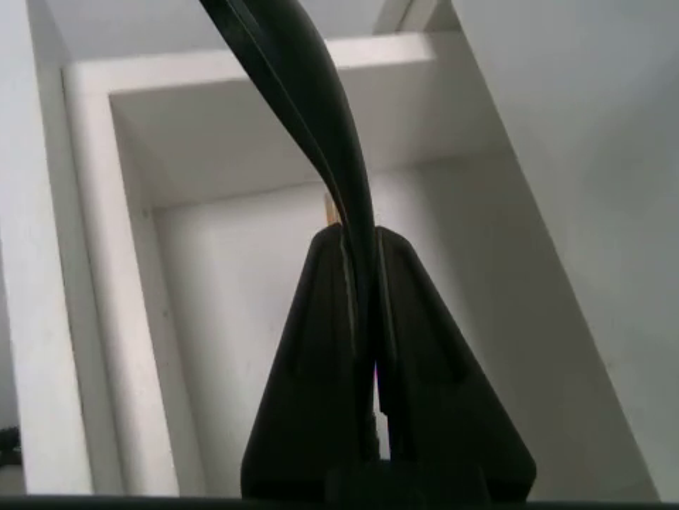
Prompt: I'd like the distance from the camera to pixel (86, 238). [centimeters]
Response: about 18.4 centimeters

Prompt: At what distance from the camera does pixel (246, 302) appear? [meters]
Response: about 0.330 meters

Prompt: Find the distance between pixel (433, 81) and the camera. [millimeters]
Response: about 275 millimeters

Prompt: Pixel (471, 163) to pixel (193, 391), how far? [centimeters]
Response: about 29.2 centimeters

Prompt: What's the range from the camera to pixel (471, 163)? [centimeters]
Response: about 40.9 centimeters

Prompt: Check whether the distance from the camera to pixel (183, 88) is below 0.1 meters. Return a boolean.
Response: false

